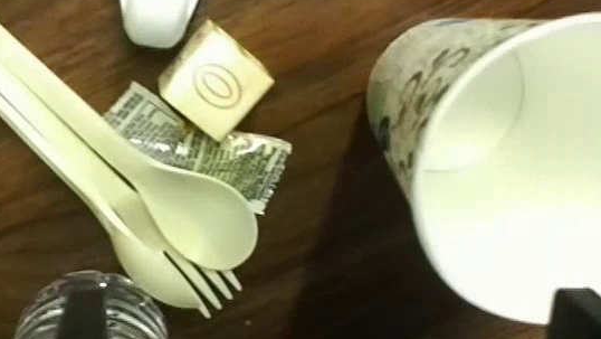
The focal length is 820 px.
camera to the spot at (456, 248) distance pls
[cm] Maybe 25.7 centimeters.
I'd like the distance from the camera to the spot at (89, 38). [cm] The depth is 32.2 centimeters.
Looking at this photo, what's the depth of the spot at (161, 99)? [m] About 0.331 meters.
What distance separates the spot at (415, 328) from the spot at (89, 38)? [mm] It's about 197 millimeters.
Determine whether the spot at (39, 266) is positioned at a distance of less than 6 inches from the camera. No.
